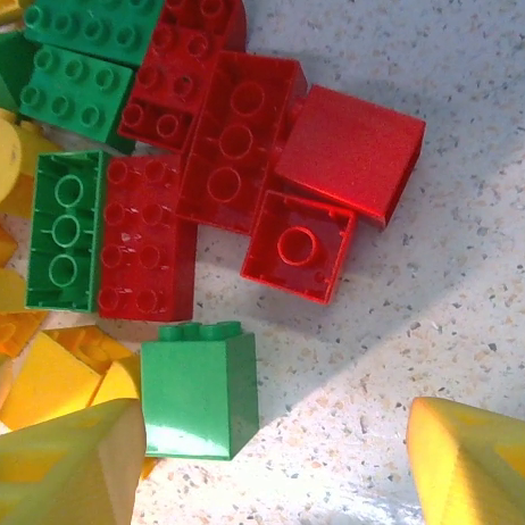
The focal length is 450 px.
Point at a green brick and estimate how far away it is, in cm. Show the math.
Position in the image: (64, 277)
Edges: (60, 308), (73, 153)
Span in pixels = sqrt((73 - 60)**2 + (308 - 153)**2) = 156 px
True span ~ 6.2 cm
Depth = focal length * true span / span in pixels = 450 * 6.2 / 156 = 17.9 cm
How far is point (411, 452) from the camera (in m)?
0.09
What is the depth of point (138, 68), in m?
0.18
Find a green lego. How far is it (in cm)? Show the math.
Position in the image: (200, 366)
Edges: (196, 322), (202, 457)
Span in pixels = sqrt((202 - 196)**2 + (457 - 322)**2) = 135 px
True span ~ 4.4 cm
Depth = focal length * true span / span in pixels = 450 * 4.4 / 135 = 14.7 cm
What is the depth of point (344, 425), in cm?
16.2
